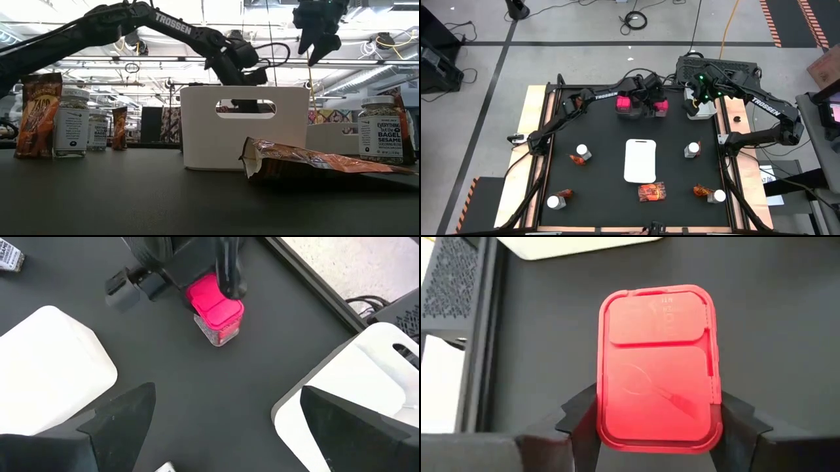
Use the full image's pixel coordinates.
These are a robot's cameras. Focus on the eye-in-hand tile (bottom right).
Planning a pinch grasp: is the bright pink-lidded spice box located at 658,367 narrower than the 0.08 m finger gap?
yes

